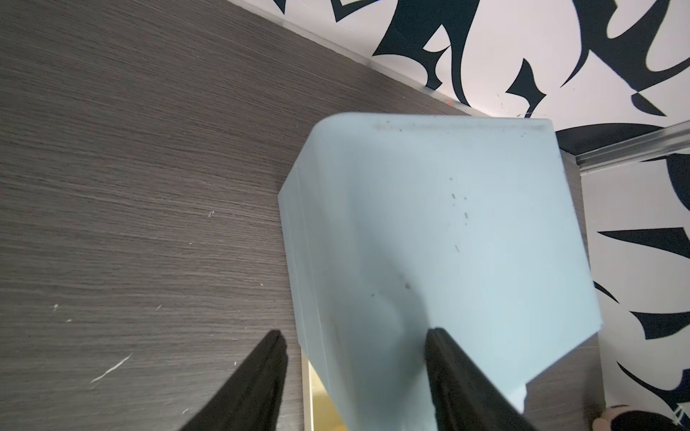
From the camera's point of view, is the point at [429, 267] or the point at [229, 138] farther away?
The point at [229, 138] is the farther one.
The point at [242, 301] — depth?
Its depth is about 22.0 cm.
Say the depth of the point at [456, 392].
7.2 cm, roughly.
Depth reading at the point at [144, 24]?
About 22.6 cm.
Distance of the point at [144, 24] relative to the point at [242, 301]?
About 26.0 cm apart.
